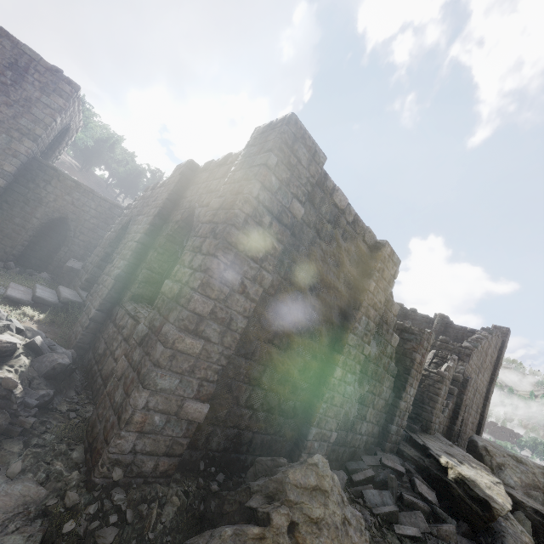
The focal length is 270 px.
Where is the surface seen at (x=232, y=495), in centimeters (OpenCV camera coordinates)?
(-67, 378, 459)

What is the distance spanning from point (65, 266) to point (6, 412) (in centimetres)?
1316

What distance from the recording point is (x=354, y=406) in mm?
8891

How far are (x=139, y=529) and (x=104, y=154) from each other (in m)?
66.4

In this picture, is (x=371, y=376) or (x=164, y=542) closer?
(x=164, y=542)

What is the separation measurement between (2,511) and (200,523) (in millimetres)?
2771

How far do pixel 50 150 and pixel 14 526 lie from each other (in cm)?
2169

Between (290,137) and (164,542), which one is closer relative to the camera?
(164,542)

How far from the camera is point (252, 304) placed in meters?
5.32

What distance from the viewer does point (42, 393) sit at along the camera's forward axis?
15.7 ft

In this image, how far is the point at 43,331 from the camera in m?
8.62

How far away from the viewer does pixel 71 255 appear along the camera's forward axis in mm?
16750

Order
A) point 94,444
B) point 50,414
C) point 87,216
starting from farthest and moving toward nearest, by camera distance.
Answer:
point 87,216 > point 50,414 > point 94,444

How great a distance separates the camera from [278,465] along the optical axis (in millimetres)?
5109

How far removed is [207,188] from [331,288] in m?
4.44

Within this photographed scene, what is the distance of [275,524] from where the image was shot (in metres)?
3.83

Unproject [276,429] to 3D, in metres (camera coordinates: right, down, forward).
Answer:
(0.11, 3.86, 6.66)

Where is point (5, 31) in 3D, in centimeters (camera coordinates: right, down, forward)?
(-1348, -1215, 1376)

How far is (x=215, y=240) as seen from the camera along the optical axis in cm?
495

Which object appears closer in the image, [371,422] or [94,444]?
[94,444]

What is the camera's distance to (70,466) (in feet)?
13.5

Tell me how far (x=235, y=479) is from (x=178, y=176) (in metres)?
8.55

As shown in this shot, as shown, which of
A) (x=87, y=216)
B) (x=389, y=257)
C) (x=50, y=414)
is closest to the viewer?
(x=50, y=414)
